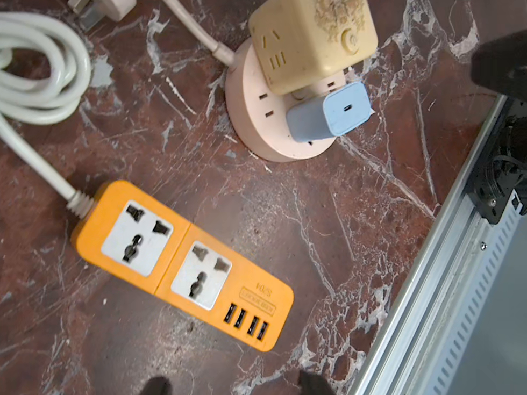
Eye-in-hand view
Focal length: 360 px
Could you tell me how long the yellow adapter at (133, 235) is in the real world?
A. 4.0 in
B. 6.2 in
B
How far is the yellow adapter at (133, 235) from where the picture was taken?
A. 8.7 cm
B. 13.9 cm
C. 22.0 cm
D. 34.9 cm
C
